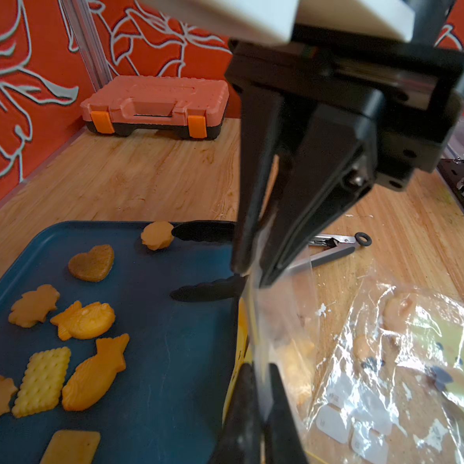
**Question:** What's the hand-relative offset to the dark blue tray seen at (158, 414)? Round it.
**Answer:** left 0.09 metres / down 0.14 metres / forward 0.07 metres

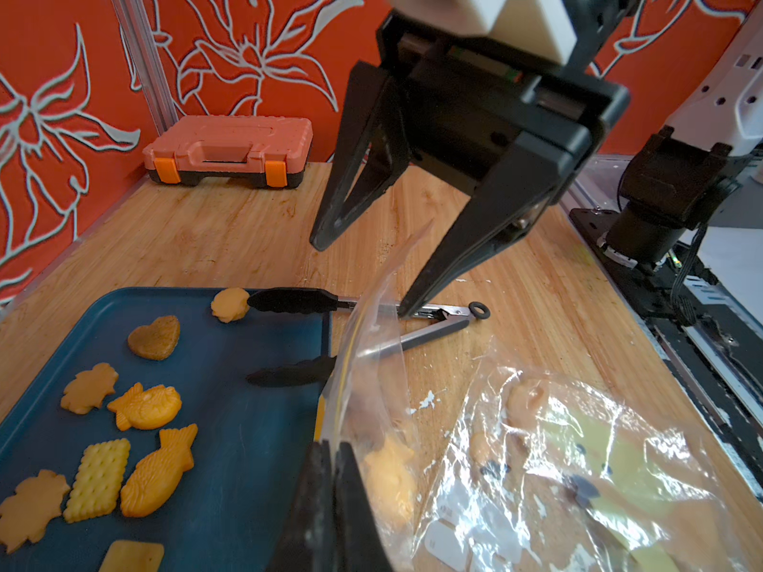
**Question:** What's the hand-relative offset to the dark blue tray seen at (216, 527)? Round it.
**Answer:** left 0.08 metres / down 0.16 metres / forward 0.06 metres

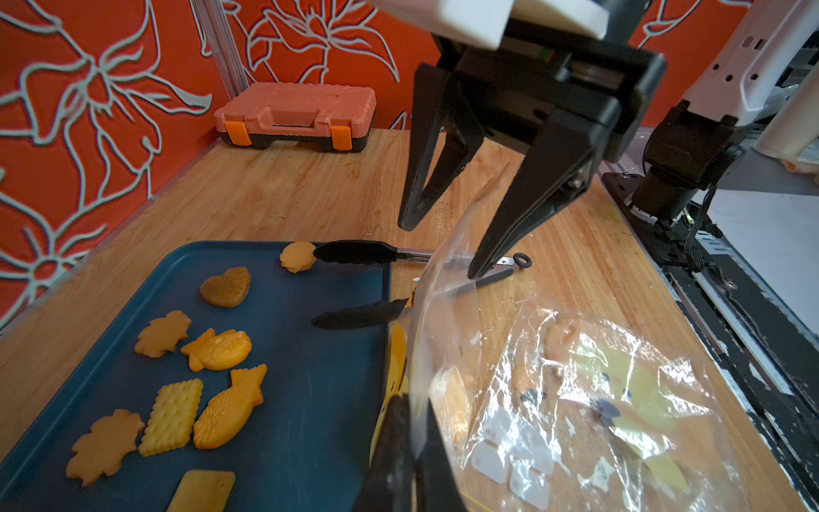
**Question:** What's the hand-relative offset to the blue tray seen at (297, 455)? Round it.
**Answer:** left 0.09 metres / down 0.14 metres / forward 0.07 metres

